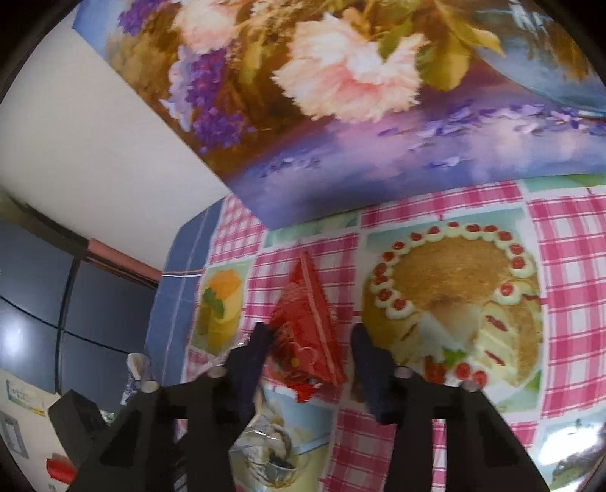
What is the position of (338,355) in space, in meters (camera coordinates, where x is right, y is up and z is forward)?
(0.013, -0.037, 0.093)

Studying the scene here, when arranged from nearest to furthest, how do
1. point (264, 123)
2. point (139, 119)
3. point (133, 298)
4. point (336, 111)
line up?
point (336, 111)
point (264, 123)
point (139, 119)
point (133, 298)

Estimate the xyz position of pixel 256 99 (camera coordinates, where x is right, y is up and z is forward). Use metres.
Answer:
(-0.033, 0.109, 0.120)

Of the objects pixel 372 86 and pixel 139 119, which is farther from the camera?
pixel 139 119

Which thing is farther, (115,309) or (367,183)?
(115,309)

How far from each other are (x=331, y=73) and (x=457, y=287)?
0.136m

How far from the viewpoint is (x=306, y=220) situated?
20.6 cm

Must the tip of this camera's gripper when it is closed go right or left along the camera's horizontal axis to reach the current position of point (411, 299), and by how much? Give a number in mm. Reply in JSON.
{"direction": "right", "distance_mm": 59}

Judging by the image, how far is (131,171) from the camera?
0.361m

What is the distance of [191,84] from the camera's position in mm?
116

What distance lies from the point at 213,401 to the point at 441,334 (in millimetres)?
111

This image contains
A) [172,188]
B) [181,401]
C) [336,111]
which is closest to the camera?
[181,401]

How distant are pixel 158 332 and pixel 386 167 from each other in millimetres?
489

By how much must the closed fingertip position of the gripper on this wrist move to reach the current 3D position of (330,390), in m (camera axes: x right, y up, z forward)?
(0.014, -0.043, 0.006)

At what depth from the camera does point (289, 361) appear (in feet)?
0.333

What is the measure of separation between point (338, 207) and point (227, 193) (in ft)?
0.876

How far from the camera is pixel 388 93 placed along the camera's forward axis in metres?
0.094

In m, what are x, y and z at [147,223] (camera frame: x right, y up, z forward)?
(-0.493, 0.132, 0.590)

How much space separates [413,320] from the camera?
4.68 inches

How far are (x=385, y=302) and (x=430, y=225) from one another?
0.186 feet

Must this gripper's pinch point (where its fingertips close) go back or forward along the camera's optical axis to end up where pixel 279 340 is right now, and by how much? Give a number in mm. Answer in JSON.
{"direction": "back", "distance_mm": 18}

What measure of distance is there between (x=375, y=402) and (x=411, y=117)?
13.9 centimetres

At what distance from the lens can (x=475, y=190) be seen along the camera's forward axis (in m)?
0.115

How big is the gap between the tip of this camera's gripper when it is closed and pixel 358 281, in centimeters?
4.8

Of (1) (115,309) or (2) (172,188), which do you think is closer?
(2) (172,188)

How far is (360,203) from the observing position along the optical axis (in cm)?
16.8

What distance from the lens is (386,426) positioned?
0.102 meters
